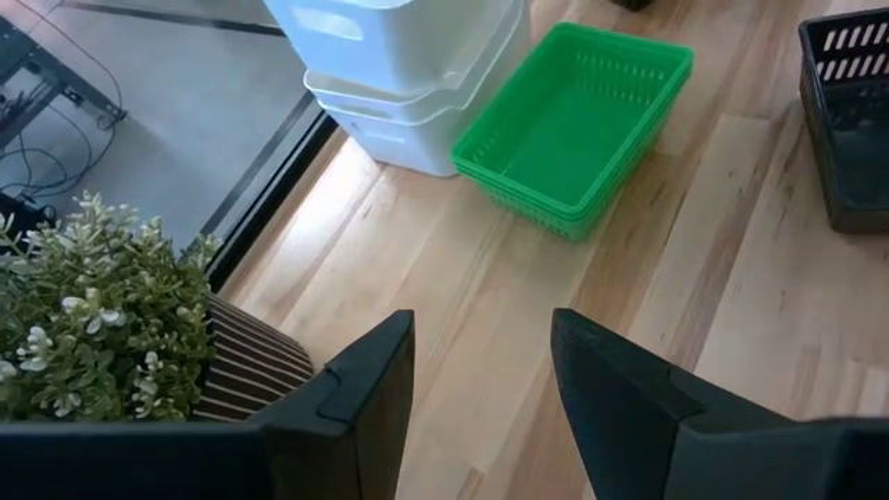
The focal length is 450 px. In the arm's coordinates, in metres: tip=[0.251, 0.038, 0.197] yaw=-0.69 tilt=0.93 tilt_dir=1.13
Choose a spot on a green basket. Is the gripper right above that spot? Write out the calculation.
Green basket: at (550, 150)
Spot straight below the gripper: (574, 451)
Gap right in the picture ~ 0.015 m (measured in the arm's xy plane; from this camera angle, the point appears left of the landing spot)
Gap up in the picture ~ 0.241 m
Picture right, in the arm's axes = (cos(yaw), sin(yaw)) = (cos(-0.69), sin(-0.69)) = (0.771, -0.637)
Picture up, in the arm's axes = (-sin(yaw), cos(yaw)) = (0.637, 0.771)
Move = gap right * picture right + gap up * picture up = 0.015 * (0.771, -0.637) + 0.241 * (0.637, 0.771) = (0.165, 0.176) m
New position = tip + move = (0.251, 0.038) + (0.165, 0.176) = (0.416, 0.214) m
Distance to move = sqrt(0.165**2 + 0.176**2) = 0.241 m
Lined up (within 0.02 m)? 0.241 >= 0.02, so no
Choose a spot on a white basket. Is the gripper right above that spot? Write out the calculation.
White basket: at (409, 145)
Spot straight below the gripper: (574, 451)
Gap right in the picture ~ -0.103 m
Gap up in the picture ~ 0.251 m
Picture right, in the arm's axes = (cos(yaw), sin(yaw)) = (cos(-0.69), sin(-0.69)) = (0.771, -0.637)
Picture up, in the arm's axes = (-sin(yaw), cos(yaw)) = (0.637, 0.771)
Move = gap right * picture right + gap up * picture up = -0.103 * (0.771, -0.637) + 0.251 * (0.637, 0.771) = (0.080, 0.259) m
New position = tip + move = (0.251, 0.038) + (0.080, 0.259) = (0.331, 0.297) m
Distance to move = sqrt(0.080**2 + 0.259**2) = 0.271 m
Lined up (within 0.02 m)? 0.271 >= 0.02, so no
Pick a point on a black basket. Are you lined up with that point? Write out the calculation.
Black basket: at (843, 82)
Spot straight below the gripper: (574, 451)
Gap right in the picture ~ 0.239 m
Gap up in the picture ~ 0.249 m
Picture right, in the arm's axes = (cos(yaw), sin(yaw)) = (cos(-0.69), sin(-0.69)) = (0.771, -0.637)
Picture up, in the arm's axes = (-sin(yaw), cos(yaw)) = (0.637, 0.771)
Move = gap right * picture right + gap up * picture up = 0.239 * (0.771, -0.637) + 0.249 * (0.637, 0.771) = (0.343, 0.040) m
New position = tip + move = (0.251, 0.038) + (0.343, 0.040) = (0.594, 0.078) m
Distance to move = sqrt(0.343**2 + 0.040**2) = 0.345 m
Lined up (within 0.02 m)? 0.345 >= 0.02, so no
